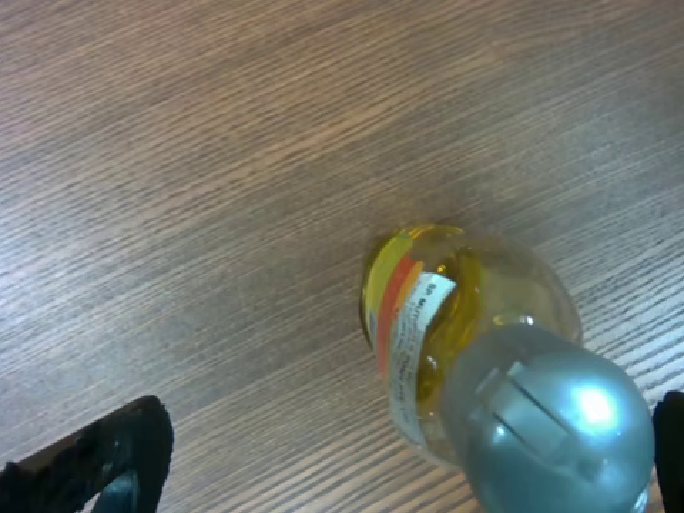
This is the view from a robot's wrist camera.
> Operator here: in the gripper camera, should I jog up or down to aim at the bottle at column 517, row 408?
up
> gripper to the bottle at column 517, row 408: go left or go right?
right
